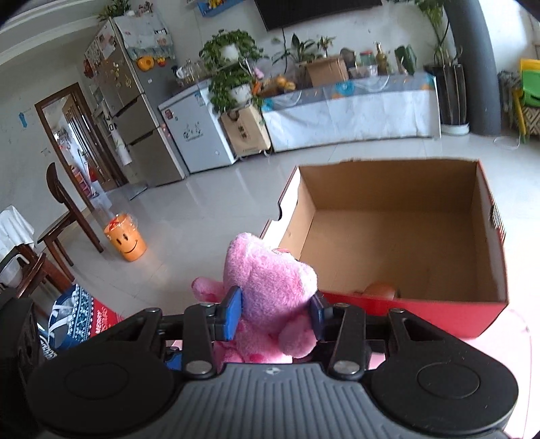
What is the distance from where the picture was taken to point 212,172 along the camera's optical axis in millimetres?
1987

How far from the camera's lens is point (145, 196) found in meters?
2.253

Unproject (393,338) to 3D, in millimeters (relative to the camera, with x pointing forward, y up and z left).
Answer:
(71, -34, -40)

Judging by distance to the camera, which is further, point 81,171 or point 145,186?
point 81,171

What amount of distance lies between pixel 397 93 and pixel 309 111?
0.596 meters

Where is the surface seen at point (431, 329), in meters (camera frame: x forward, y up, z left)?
(0.068, -0.032, -0.054)

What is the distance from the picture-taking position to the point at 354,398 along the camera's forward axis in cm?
4.5

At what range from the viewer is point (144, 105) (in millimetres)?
1719

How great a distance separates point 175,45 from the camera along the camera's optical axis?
1748 mm

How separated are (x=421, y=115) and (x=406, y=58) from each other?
0.361 meters

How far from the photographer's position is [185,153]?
6.656 feet

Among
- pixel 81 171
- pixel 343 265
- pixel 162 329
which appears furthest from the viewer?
pixel 81 171

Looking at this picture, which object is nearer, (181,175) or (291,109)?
(291,109)

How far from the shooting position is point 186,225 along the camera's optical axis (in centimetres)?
137.7

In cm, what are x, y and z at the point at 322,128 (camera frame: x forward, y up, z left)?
(155.5, 70.4, -33.4)

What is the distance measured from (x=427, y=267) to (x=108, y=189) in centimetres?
475.4

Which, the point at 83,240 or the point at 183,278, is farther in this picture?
the point at 83,240

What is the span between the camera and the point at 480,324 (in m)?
0.199

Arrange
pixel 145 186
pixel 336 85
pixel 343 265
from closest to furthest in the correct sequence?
1. pixel 343 265
2. pixel 336 85
3. pixel 145 186

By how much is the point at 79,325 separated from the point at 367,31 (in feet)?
7.019

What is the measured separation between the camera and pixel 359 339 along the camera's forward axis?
70 millimetres

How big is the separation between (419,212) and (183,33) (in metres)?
2.434

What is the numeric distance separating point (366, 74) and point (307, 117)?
1.629 ft
